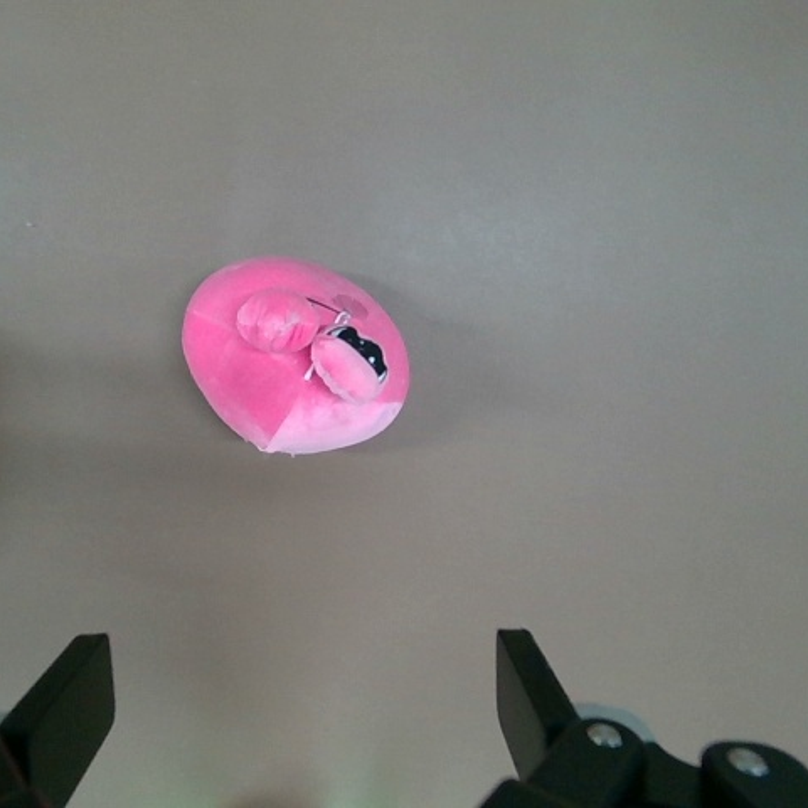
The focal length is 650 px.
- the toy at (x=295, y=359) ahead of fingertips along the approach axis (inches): 11.6
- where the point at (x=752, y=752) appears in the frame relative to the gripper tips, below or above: below
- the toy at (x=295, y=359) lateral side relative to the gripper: left
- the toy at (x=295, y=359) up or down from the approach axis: up
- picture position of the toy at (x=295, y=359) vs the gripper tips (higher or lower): higher
